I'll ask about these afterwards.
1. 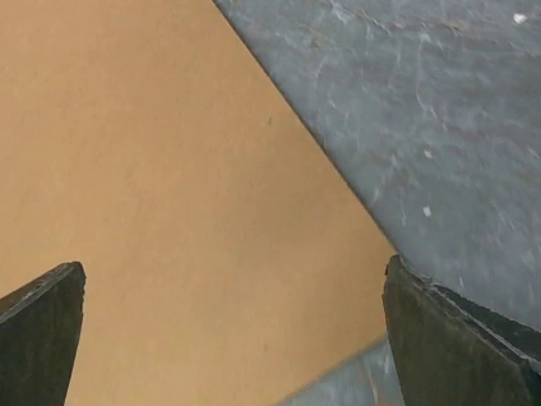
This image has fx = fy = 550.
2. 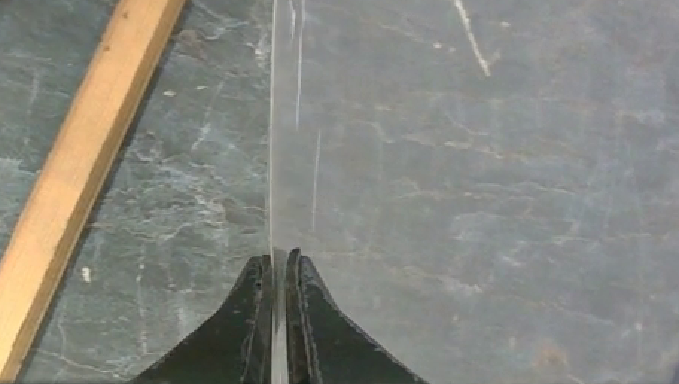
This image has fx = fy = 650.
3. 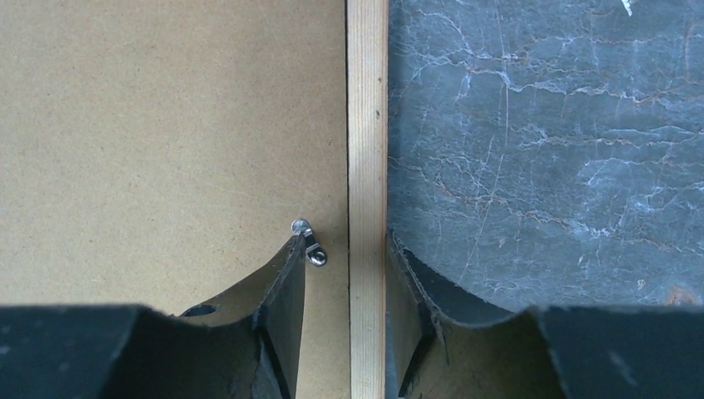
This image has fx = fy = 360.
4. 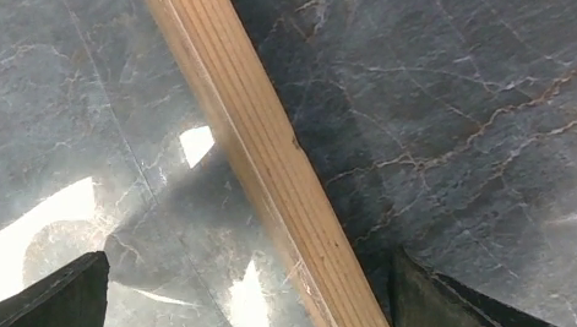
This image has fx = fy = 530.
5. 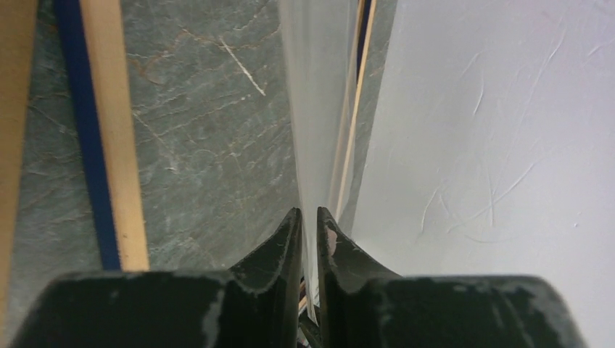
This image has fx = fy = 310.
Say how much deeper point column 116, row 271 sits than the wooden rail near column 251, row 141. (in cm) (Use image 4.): About 3.6 cm.
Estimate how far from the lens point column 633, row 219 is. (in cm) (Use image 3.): About 16.5 cm.
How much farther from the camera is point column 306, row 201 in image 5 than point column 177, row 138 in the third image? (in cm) 26.7 cm.
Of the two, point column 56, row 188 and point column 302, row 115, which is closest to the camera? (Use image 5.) Point column 56, row 188.
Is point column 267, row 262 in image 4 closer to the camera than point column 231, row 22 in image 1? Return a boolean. True
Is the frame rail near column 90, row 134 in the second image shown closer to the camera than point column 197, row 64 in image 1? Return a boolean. True
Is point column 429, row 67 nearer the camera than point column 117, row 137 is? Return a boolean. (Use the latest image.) False
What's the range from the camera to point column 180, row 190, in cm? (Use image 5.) About 21.5 cm.
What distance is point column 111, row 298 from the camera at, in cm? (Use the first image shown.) About 27.5 cm.
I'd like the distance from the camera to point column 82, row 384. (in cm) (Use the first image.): About 27.0 cm.
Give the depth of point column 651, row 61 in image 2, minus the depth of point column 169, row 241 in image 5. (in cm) 10.1 cm.
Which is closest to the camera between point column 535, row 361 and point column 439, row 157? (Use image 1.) Point column 535, row 361.
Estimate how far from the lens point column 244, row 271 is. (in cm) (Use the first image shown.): About 25.9 cm.
